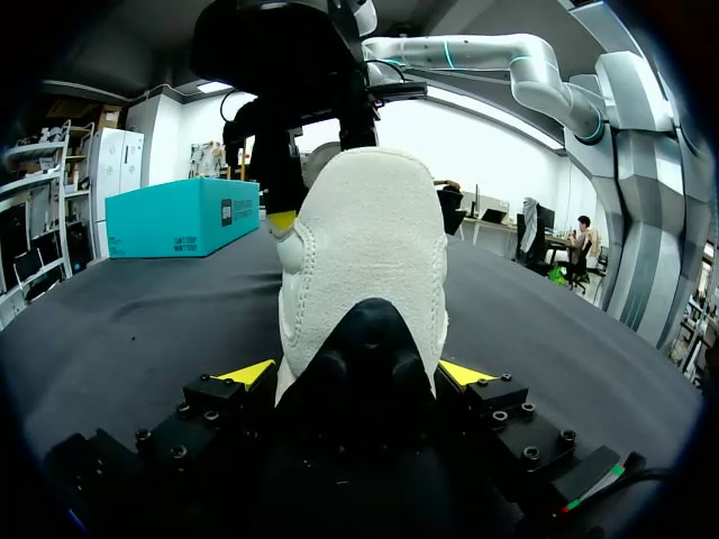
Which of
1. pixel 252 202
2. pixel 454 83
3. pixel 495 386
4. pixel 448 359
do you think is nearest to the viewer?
pixel 495 386

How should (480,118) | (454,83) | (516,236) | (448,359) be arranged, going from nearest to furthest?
(448,359) < (454,83) < (480,118) < (516,236)

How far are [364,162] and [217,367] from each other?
5.72 inches

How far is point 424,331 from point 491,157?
4.118m

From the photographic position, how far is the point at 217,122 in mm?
2502

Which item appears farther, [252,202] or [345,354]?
[252,202]

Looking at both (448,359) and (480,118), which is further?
(480,118)

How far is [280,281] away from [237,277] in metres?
0.060

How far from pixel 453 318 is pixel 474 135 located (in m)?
3.904

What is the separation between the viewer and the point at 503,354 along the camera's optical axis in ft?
0.512

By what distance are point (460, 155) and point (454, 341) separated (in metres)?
3.695

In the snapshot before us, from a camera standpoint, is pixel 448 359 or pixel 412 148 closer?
pixel 448 359

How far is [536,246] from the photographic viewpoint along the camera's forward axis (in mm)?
2147

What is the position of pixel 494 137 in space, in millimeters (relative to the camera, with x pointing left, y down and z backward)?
(-2247, -2254, -2924)

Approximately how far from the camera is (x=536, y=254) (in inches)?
85.60

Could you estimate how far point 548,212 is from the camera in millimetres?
3279

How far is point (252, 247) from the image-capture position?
0.435 m

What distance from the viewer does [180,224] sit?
32.2 cm

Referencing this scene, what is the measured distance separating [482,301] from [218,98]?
4096mm

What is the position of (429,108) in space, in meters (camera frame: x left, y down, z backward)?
(-1.060, -2.454, -2.743)

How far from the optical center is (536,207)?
200.6 centimetres

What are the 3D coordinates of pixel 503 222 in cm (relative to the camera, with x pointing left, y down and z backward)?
(-215.5, -77.1, -296.3)

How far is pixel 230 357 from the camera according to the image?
0.137 metres
